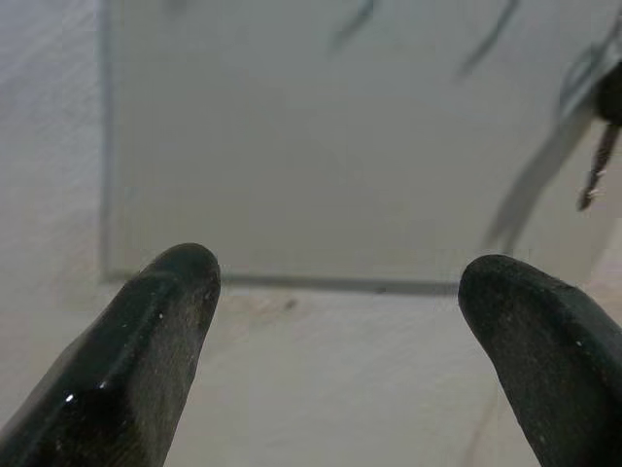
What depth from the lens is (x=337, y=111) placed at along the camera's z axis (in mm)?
181

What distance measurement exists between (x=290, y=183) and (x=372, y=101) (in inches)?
2.13

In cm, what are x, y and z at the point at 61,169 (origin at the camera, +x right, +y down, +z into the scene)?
(-11.0, -2.7, 16.8)

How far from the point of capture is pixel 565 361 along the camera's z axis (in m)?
0.065

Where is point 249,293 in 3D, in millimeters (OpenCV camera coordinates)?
(-37, 33, 214)

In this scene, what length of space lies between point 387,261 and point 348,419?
127 millimetres

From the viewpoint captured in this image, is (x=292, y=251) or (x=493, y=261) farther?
(x=292, y=251)

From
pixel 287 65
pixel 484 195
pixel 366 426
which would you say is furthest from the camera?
pixel 366 426

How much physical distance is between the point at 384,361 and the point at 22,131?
231 mm

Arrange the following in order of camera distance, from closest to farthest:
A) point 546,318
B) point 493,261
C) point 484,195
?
1. point 546,318
2. point 493,261
3. point 484,195

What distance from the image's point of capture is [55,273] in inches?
7.31

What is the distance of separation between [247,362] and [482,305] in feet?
0.569

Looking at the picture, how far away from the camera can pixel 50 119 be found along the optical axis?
15.9 cm

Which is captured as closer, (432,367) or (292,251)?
(292,251)

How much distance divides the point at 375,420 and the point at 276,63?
245 mm

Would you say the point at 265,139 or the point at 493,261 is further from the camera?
the point at 265,139

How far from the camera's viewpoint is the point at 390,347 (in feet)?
0.839

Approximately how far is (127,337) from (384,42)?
162 millimetres

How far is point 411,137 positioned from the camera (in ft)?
0.639

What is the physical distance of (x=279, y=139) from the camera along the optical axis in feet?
0.591

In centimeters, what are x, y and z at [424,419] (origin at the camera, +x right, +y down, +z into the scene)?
(8.0, 14.1, 29.4)

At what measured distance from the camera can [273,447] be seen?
26.9cm

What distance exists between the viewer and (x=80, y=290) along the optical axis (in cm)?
19.2
